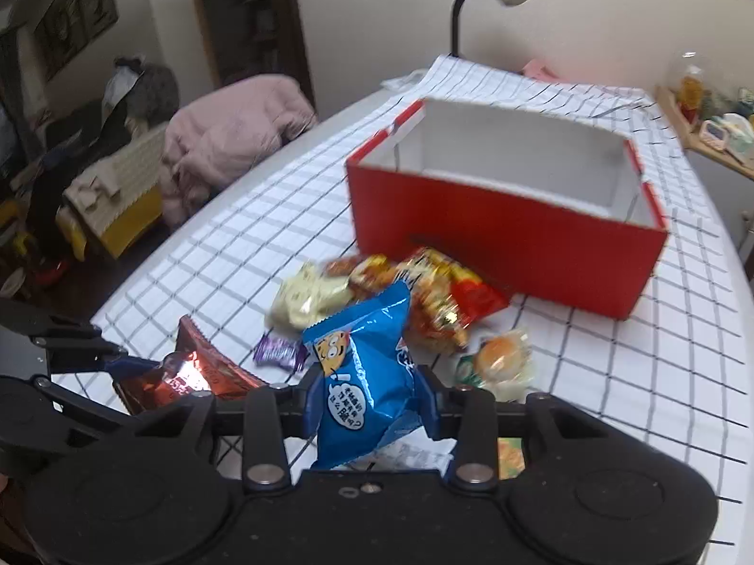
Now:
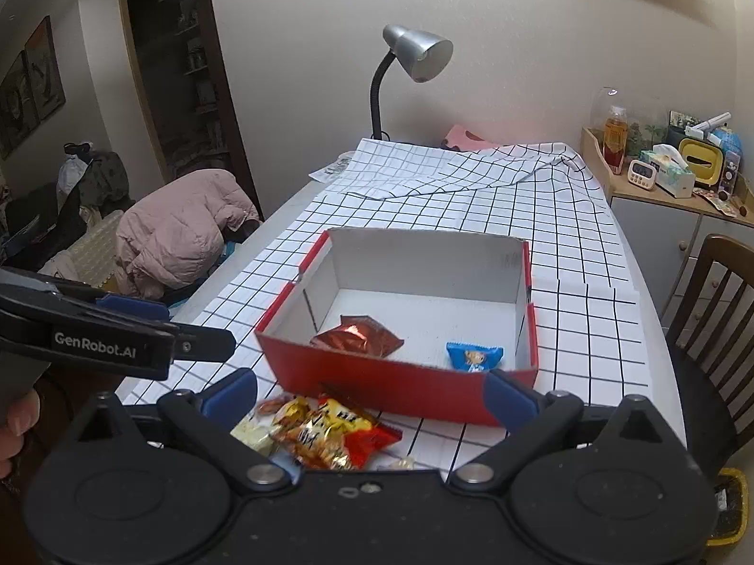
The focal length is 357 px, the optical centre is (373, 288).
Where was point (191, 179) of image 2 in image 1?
[251, 84]
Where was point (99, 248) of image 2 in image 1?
[144, 158]
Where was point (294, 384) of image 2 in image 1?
[377, 240]
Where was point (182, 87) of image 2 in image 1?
[240, 16]
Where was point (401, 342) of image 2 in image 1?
hidden
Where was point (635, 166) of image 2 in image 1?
[708, 126]
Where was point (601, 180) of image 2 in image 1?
[677, 131]
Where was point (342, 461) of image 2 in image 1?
[450, 313]
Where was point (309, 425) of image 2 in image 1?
[409, 265]
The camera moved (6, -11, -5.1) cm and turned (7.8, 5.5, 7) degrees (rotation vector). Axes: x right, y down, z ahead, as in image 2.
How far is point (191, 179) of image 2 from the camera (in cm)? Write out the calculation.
In image 1: (251, 84)
Lens distortion: too large to triangulate
Estimated depth ~ 111.9 cm
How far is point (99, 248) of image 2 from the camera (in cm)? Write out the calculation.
In image 1: (144, 158)
Lens distortion: too large to triangulate
Estimated depth ~ 149.9 cm
